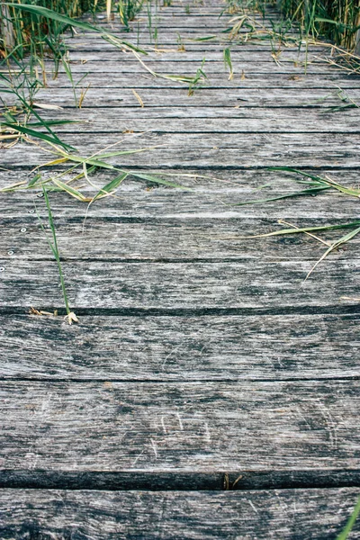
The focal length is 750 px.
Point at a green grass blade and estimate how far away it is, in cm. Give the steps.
Location: (285, 196)
Edge pixels: (229, 205), (329, 187)
Apparent span = sqrt((329 - 229)^2 + (205 - 187)^2) = 102 px
Physical span ≈ 32.4 cm
Depth = focal length * physical span / apparent span = 750 * 32.4 / 102 = 238.2 cm
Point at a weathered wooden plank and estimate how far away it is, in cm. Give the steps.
Location: (212, 116)
Edge pixels: (42, 116), (355, 121)
Apparent span = sqrt((355 - 42)^2 + (121 - 116)^2) = 313 px
Physical span ≈ 125.1 cm
Depth = focal length * physical span / apparent span = 750 * 125.1 / 313 = 299.8 cm
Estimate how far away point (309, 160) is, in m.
2.614
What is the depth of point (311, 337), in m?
1.866
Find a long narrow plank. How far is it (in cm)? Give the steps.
Location: (193, 67)
Edge pixels: (45, 65), (342, 73)
Apparent span = sqrt((342 - 45)^2 + (73 - 65)^2) = 297 px
Physical span ≈ 149.4 cm
Depth = focal length * physical span / apparent span = 750 * 149.4 / 297 = 377.3 cm
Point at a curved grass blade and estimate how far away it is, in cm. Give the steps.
Location: (158, 180)
Edge pixels: (130, 173), (193, 190)
Apparent span = sqrt((193 - 130)^2 + (190 - 173)^2) = 65 px
Physical span ≈ 20.7 cm
Depth = focal length * physical span / apparent span = 750 * 20.7 / 65 = 238.8 cm
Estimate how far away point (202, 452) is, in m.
1.636
